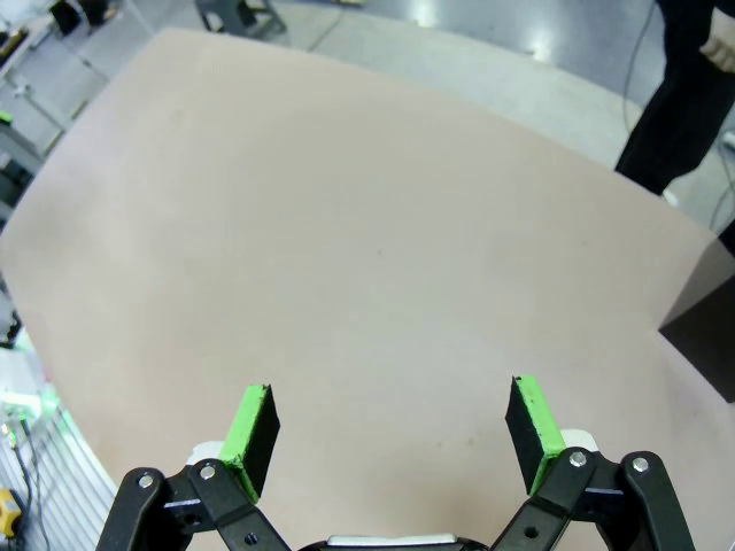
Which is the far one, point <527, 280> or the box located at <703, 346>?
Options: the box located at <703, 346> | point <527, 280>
point <527, 280>
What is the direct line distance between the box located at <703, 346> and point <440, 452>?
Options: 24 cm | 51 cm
24 cm
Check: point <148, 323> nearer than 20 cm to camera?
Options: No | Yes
No
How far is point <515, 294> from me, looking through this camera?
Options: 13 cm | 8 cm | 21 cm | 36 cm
36 cm
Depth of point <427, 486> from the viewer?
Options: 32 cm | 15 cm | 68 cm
32 cm
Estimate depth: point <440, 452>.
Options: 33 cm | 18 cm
33 cm
